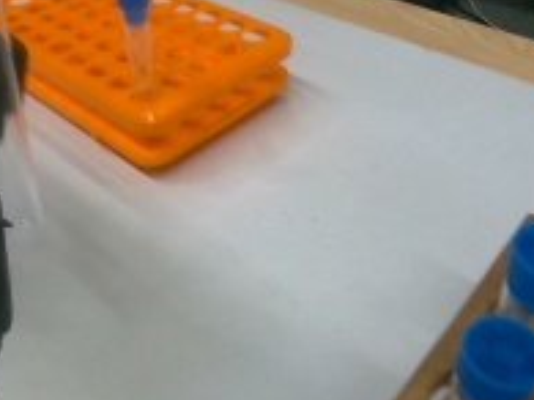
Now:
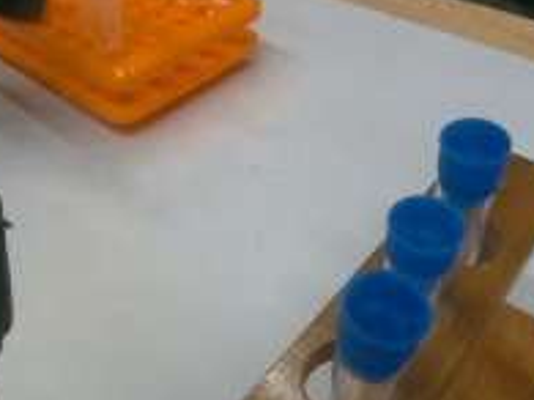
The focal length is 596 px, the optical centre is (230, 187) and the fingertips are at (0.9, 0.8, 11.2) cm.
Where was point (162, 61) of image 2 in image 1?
[194, 102]
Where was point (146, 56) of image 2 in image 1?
[177, 96]
